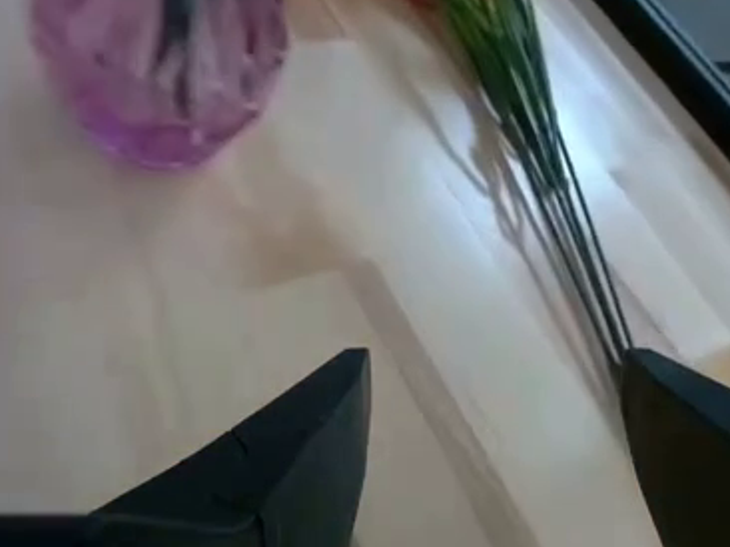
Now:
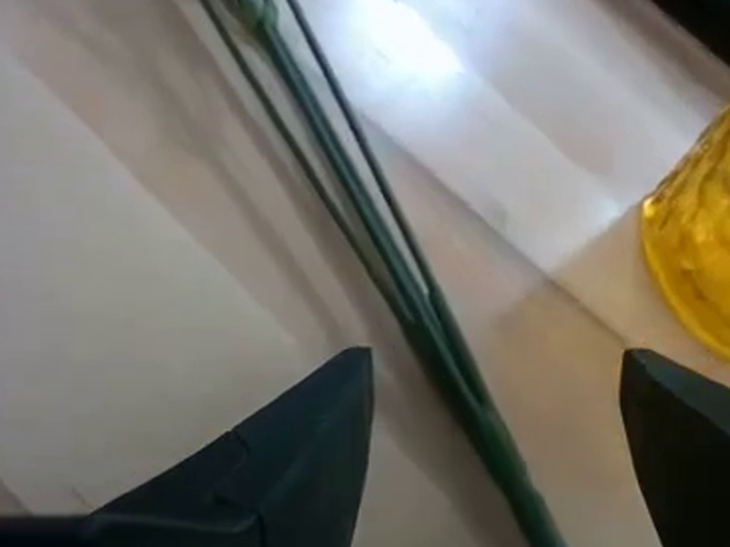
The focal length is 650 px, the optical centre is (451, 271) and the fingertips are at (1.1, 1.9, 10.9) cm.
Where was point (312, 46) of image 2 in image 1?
[579, 197]
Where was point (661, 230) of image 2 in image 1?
out of view
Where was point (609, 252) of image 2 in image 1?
[725, 362]
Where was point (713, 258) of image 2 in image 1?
out of view
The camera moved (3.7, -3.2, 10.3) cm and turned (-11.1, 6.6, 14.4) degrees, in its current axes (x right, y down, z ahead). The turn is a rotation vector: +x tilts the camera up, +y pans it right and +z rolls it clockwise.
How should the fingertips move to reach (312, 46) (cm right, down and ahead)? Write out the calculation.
In image 1: (579, 197)
Lens distortion: small
Corrected for the turn = (579, 197) rotated by (11.1, -6.6, -14.4) degrees = (468, 47)
Shift in x = 468 - 312 = 156 px
Pixels from centre = 468 - 451 = 17 px
Depth = (focal length * move right - pixels from centre * move ahead) / shift = (650 * 3.7 - 17 * 10.3) / 156 = (2405 - 175.1) / 156 = 2229.9 / 156 = 14.3 cm
Right of the camera = (x - centre x) * depth / focal length = (312 - 451) * 14.3 / 650 = -3.1 cm
Down from the camera = (y - centre y) * depth / focal length = (46 - 271) * 14.3 / 650 = -5.0 cm
From the fingertips = (right, down, depth) - fingertips = (-3.1, -5.0, 14.3) - (1.1, 1.9, 10.9) = (-4.2, -6.9, 3.4) cm
Would the fingertips close on that exact spot? no
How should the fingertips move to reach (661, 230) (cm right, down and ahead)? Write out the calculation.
In image 1: out of view, so can't triangulate
Estimated depth ≈ 15.0 cm
Right of the camera = (x - centre x) * depth / focal length = (661 - 451) * 15.0 / 650 = 4.8 cm
Down from the camera = (y - centre y) * depth / focal length = (230 - 271) * 15.0 / 650 = -0.9 cm
From the fingertips = (right, down, depth) - fingertips = (4.8, -0.9, 15.0) - (1.1, 1.9, 10.9) = (3.7, -2.8, 4.1) cm
Would the fingertips close on that exact spot? no
